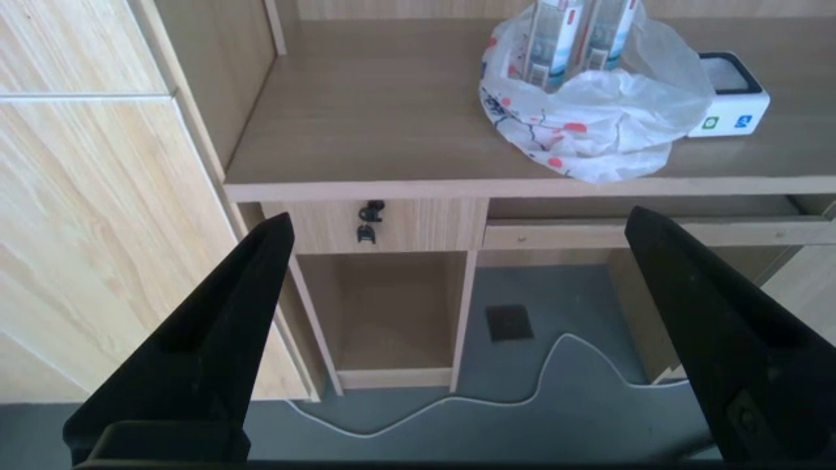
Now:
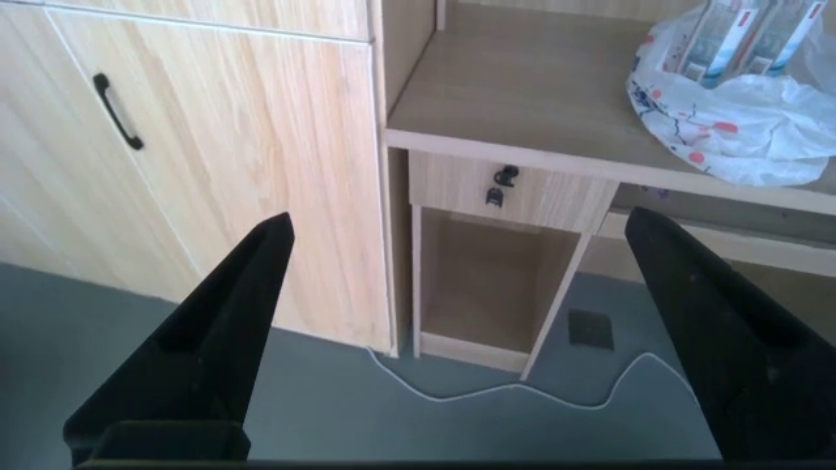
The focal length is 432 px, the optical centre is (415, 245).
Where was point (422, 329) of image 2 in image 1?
[337, 369]
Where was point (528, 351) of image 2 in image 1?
[450, 365]
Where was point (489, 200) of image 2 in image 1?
[361, 238]
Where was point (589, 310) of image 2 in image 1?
[504, 304]
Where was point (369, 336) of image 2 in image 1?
[281, 390]
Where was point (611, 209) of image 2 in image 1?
[489, 223]
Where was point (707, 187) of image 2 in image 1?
[571, 189]
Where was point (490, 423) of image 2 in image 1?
[427, 446]
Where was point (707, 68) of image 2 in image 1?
[549, 68]
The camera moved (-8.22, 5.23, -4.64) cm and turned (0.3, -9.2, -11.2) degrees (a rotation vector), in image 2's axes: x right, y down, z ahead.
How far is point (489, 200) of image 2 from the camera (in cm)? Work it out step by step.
Same point in image 1: (361, 238)
Lens distortion: small
Without the rotation = (361, 238) rotated by (-0.3, 9.2, 11.2) degrees = (432, 237)
Disparity in x = 432 − 489 = -57 px
Pixels from centre = 432 − 415 = 17 px
Depth = (focal length × move right − pixels from centre × move ahead) / disparity = (432 × (-8.22) − 17 × (-4.64)) / (-57) = (-3551.04 − (-78.88)) / (-57) = -3472.16 / (-57) = 60.9 cm
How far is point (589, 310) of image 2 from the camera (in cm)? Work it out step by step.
Same point in image 1: (504, 304)
Lens distortion: small
Without the rotation = (504, 304) rotated by (-0.3, 9.2, 11.2) degrees = (565, 333)
Disparity in x = 565 − 589 = -24 px
Pixels from centre = 565 − 415 = 150 px
Depth = (focal length × move right − pixels from centre × move ahead) / disparity = (432 × (-8.22) − 150 × (-4.64)) / (-24) = (-3551.04 − (-696)) / (-24) = -2855.04 / (-24) = 119.0 cm
